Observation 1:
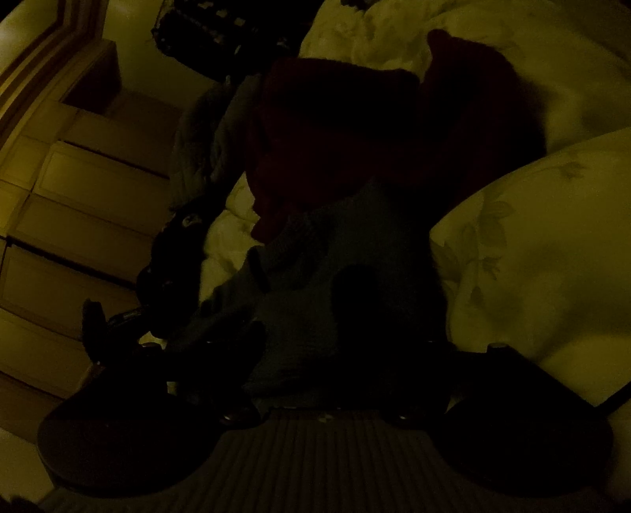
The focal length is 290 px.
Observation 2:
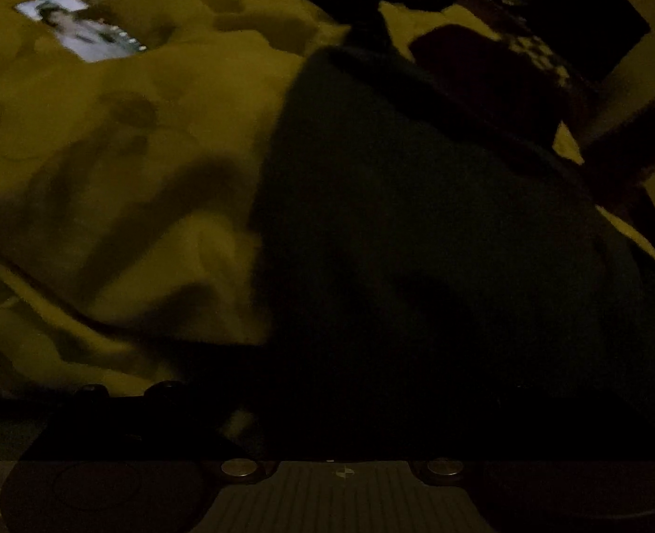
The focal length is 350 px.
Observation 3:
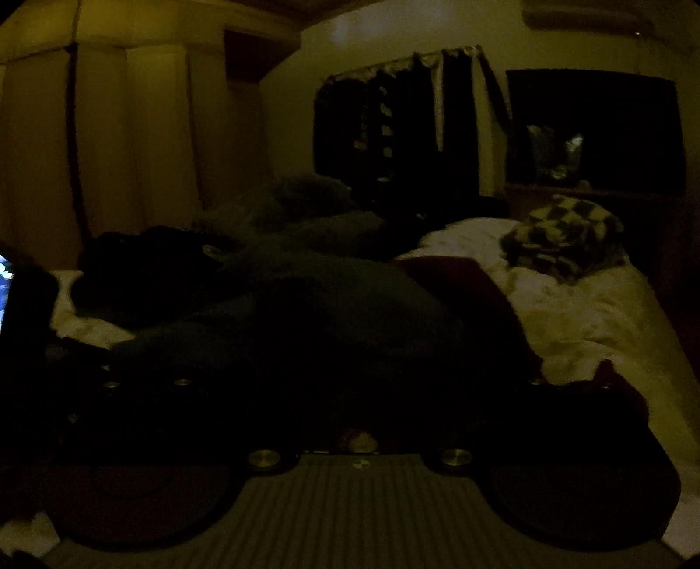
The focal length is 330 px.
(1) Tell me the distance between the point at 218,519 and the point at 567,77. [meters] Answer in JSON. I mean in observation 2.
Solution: {"result_m": 1.20}
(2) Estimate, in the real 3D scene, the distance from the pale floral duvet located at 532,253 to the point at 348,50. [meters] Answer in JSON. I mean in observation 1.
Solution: {"result_m": 0.55}
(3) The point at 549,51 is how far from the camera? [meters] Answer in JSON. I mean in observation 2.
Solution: {"result_m": 0.78}
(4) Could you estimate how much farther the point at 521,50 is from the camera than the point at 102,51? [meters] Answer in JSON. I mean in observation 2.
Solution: {"result_m": 0.57}
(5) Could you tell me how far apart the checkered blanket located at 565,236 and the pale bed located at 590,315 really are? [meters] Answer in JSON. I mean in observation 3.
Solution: {"result_m": 0.23}
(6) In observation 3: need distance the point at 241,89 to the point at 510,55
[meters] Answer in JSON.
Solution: {"result_m": 2.35}
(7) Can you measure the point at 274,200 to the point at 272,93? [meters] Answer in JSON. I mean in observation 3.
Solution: {"result_m": 2.67}
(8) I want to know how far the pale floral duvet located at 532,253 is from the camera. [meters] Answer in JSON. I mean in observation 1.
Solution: {"result_m": 0.10}
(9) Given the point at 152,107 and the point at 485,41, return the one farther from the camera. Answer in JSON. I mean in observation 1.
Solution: {"result": "point at 152,107"}
